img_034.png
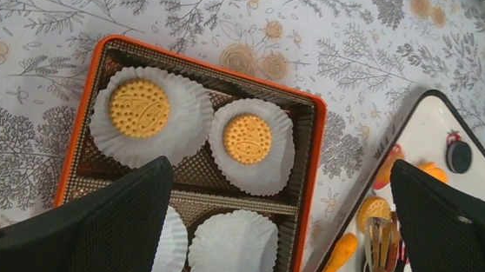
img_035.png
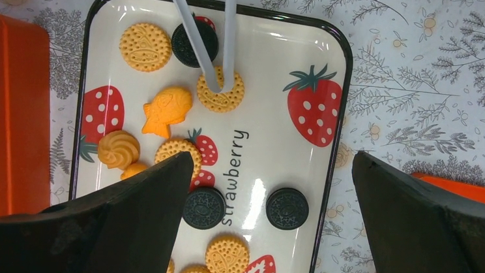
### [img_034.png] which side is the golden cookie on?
left

